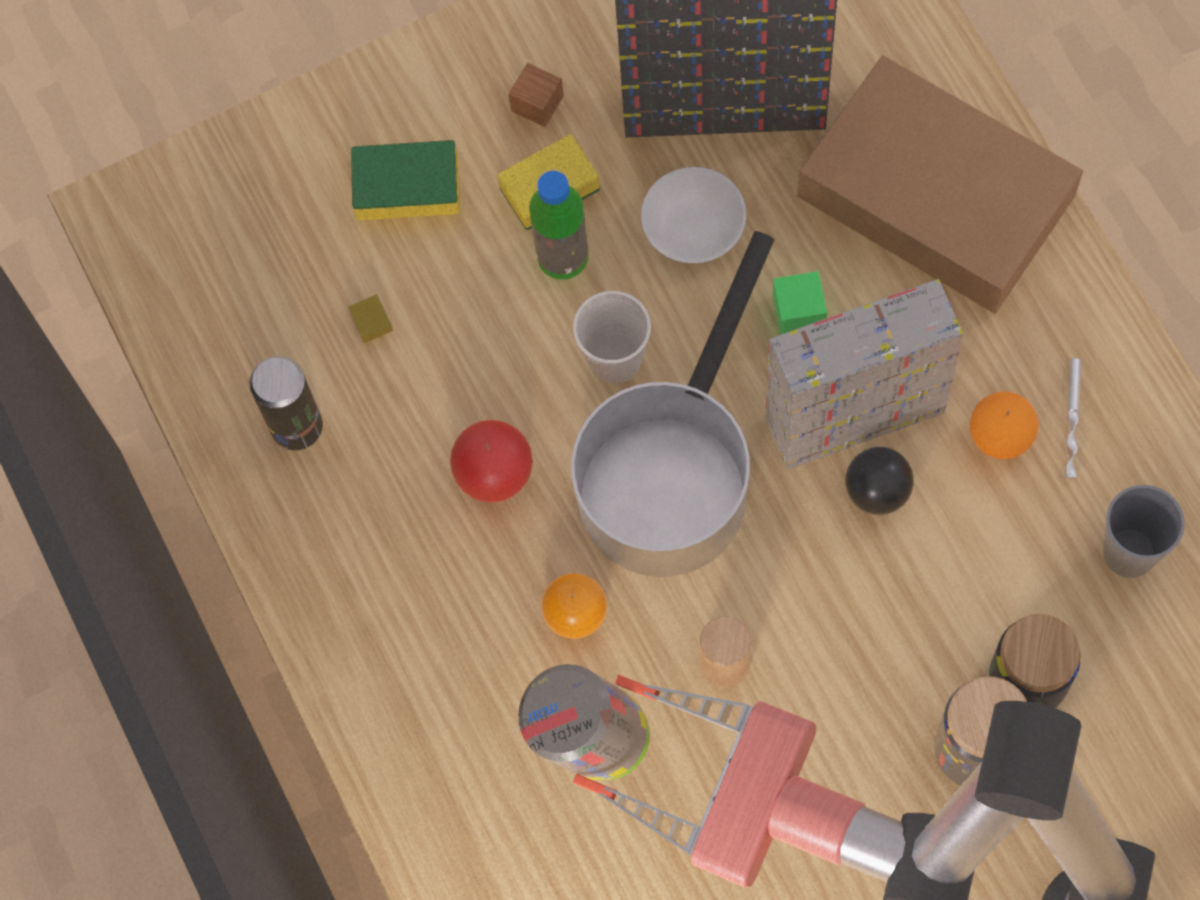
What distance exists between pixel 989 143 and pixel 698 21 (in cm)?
34.5

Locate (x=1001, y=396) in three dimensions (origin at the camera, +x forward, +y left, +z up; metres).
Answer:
(2.560, -0.390, 0.052)

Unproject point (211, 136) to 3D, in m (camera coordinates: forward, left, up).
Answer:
(2.750, 0.405, 0.327)

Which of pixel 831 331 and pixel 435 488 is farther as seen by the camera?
pixel 435 488

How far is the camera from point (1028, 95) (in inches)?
138.77

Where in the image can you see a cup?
(612, 335)

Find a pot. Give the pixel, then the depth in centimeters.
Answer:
[669, 458], 260.8 centimeters

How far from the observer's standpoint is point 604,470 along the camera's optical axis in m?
2.606

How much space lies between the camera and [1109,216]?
3.462 m

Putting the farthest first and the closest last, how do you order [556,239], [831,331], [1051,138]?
[1051,138] → [556,239] → [831,331]

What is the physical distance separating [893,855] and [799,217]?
0.811 meters

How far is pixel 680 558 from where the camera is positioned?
8.251 ft

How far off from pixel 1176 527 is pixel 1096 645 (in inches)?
5.59

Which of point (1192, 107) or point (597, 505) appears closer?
point (597, 505)

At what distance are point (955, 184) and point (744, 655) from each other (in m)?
0.535

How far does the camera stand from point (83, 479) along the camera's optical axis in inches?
98.02

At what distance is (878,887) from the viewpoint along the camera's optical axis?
2.464m

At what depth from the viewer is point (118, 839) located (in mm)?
3244

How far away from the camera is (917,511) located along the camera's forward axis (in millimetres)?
2583
